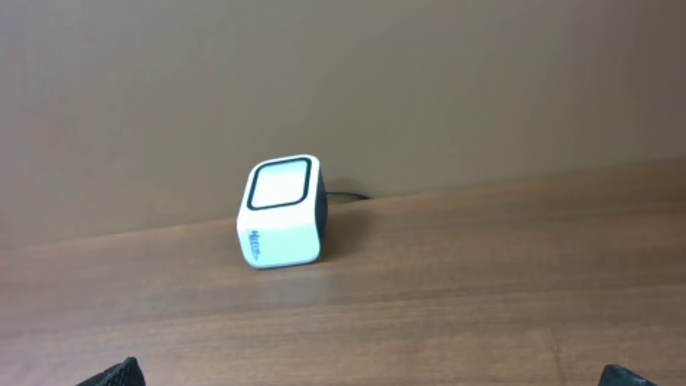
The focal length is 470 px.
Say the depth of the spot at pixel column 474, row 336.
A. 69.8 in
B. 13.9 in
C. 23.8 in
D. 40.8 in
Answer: B. 13.9 in
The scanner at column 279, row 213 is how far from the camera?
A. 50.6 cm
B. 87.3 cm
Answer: A. 50.6 cm
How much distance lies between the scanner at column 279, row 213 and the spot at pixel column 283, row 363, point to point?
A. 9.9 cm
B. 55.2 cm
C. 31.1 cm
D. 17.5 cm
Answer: D. 17.5 cm
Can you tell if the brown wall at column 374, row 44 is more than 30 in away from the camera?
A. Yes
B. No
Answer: B. No
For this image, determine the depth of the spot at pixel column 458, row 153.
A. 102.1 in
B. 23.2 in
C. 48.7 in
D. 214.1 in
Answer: B. 23.2 in
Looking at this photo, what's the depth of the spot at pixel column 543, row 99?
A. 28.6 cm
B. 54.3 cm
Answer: B. 54.3 cm
